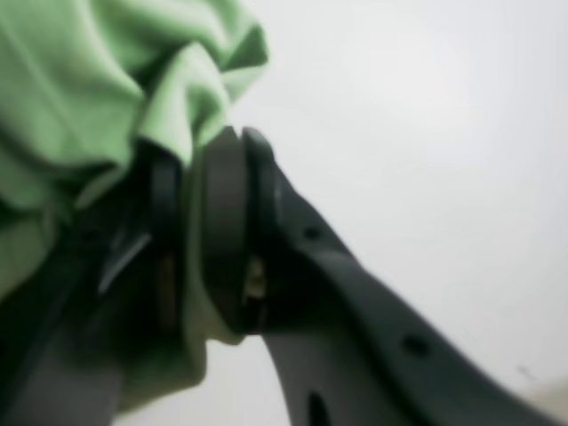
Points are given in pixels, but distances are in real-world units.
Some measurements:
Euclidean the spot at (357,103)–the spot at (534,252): 7 centimetres
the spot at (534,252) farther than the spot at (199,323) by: 5 centimetres
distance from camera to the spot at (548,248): 15 centimetres
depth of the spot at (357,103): 13 centimetres
